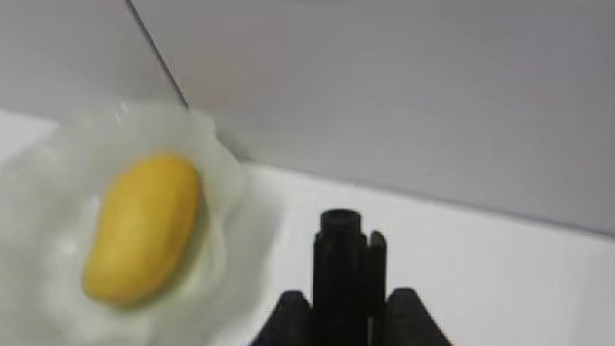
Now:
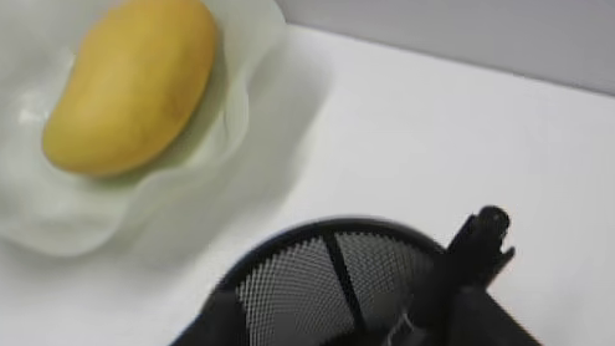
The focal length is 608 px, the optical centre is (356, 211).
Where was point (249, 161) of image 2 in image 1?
[228, 282]
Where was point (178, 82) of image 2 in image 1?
[175, 230]
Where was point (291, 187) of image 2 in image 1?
[259, 299]
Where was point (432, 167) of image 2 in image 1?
hidden
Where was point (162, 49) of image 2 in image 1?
[162, 208]
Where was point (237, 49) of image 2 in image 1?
[216, 202]
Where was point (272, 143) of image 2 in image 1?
[244, 267]
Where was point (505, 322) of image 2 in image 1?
on the gripper
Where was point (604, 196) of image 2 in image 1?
[472, 290]
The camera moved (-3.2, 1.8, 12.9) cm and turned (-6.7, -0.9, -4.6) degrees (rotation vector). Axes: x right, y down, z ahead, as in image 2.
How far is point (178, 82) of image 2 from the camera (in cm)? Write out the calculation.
Match in image 1: (175, 230)
Lens distortion: small
With the camera's turn undone = (175, 230) rotated by (6.7, 0.9, 4.6) degrees = (186, 145)
Shift in y = 145 - 82 = 63 px
Pixels from centre = 145 - 211 = -66 px
Depth = (focal length * move down - pixels from centre * move ahead) / shift = (608 * 1.8 - (-66) * 12.9) / 63 = (1094.4 - (-851.4)) / 63 = 1945.8 / 63 = 30.9 cm
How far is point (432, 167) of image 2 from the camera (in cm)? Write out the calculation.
Match in image 1: hidden, so can't triangulate
Depth by eye ≈ 30.1 cm
